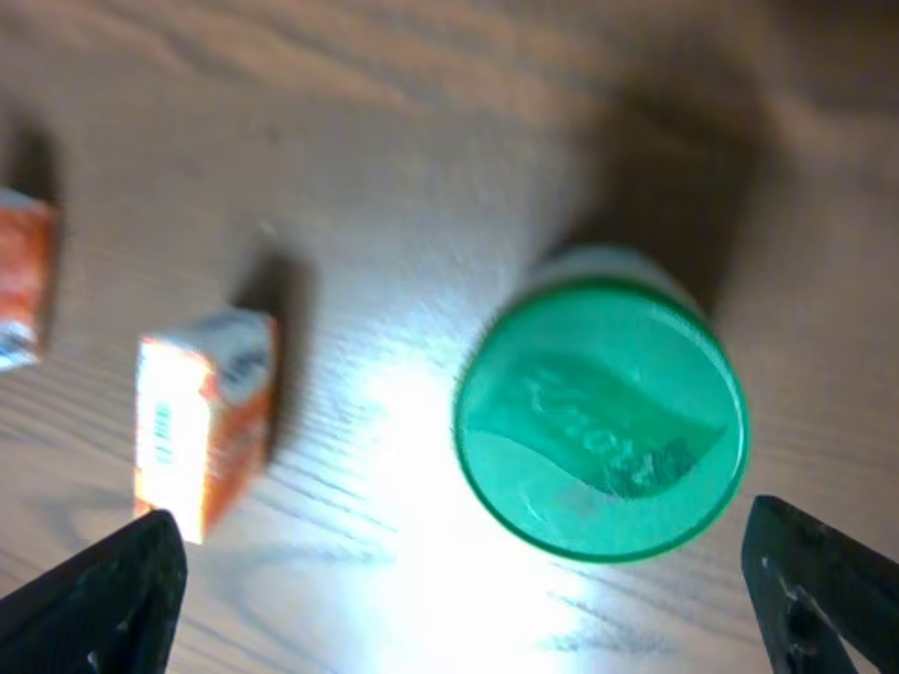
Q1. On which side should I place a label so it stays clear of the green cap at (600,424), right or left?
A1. left

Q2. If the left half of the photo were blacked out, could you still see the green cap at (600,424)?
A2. yes

